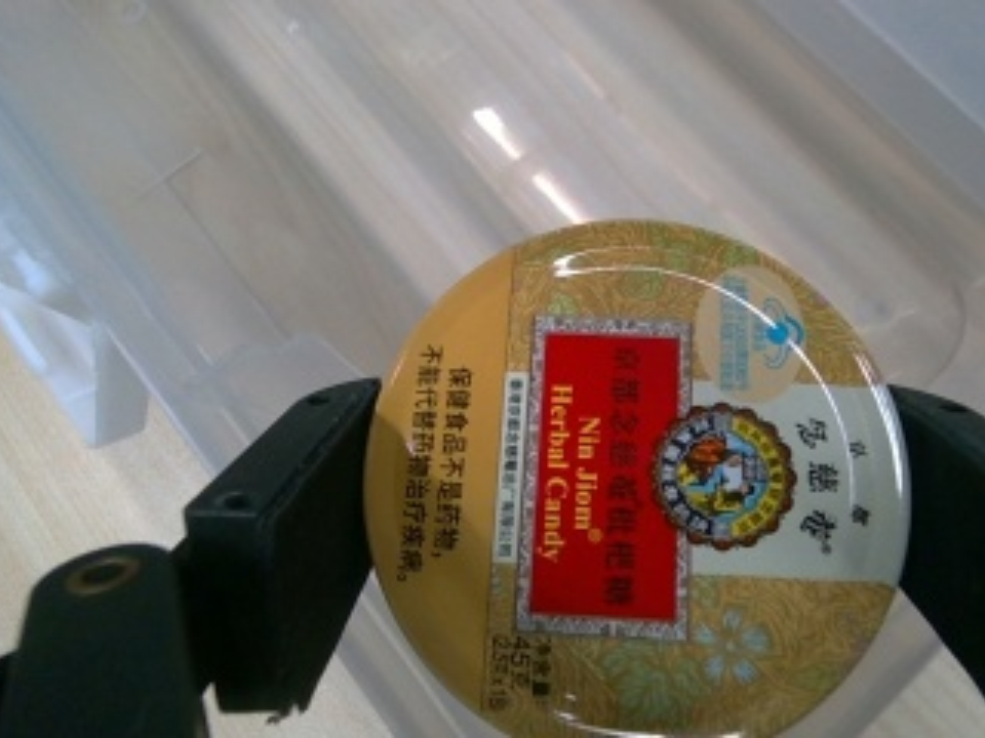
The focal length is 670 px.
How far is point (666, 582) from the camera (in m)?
0.07
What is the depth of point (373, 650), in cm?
18.9
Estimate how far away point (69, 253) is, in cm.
11.1
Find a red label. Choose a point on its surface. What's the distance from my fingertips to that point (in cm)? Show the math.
Where the fingertips would meet: at (609, 407), depth ~ 11.2 cm
Red label: at (604, 576), depth ~ 7.1 cm
Ahead = object depth - fingertip depth = 7.1 - 11.2 = -4.1 cm
Right of the fingertips ~ -0.4 cm
Down from the fingertips ~ 1.5 cm
Total distance = sqrt(ahead**2 + right**2 + down**2) = sqrt((-4.1)**2 + (-0.4)**2 + 1.5**2) = 4.4 cm
